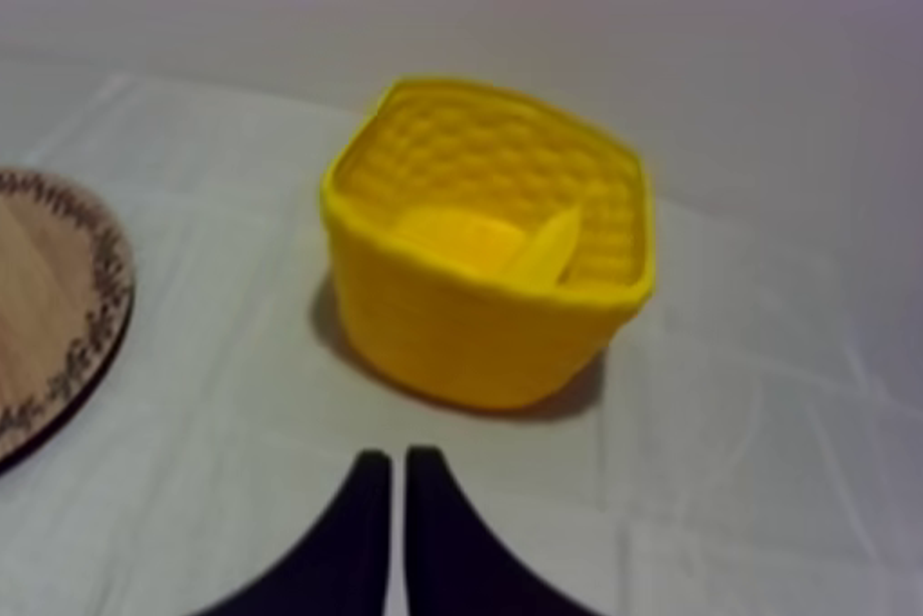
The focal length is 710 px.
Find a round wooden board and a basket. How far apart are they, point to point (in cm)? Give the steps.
Round wooden board: at (8, 302), depth ≈ 37.4 cm
Basket: at (463, 145), depth ≈ 48.0 cm
Difference across the image ≈ 30.3 cm
Depth difference = 48.0 - 37.4 = 10.6 cm
Straight-line distance = √(difference across the image² + depth difference²) = √(30.3² + 10.6²) = 32.1 cm
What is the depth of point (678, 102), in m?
0.57
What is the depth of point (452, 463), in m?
0.37
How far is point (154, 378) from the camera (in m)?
0.37
